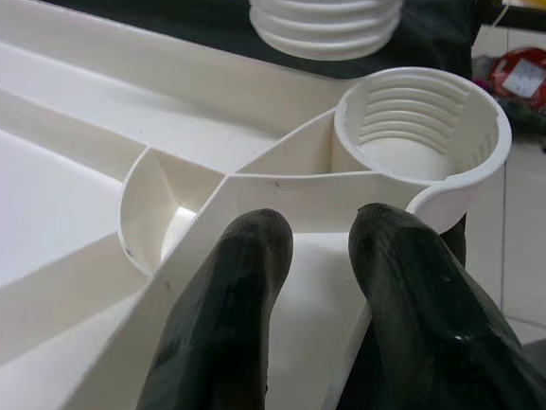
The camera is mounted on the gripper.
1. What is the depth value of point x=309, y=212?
The camera is 0.134 meters from point x=309, y=212.
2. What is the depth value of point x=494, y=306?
The camera is 0.062 meters from point x=494, y=306.
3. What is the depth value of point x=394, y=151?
The camera is 0.160 meters from point x=394, y=151.
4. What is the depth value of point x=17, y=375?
The camera is 0.121 meters from point x=17, y=375.
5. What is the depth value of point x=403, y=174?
The camera is 0.150 meters from point x=403, y=174.
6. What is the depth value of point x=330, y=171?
The camera is 0.157 meters from point x=330, y=171.
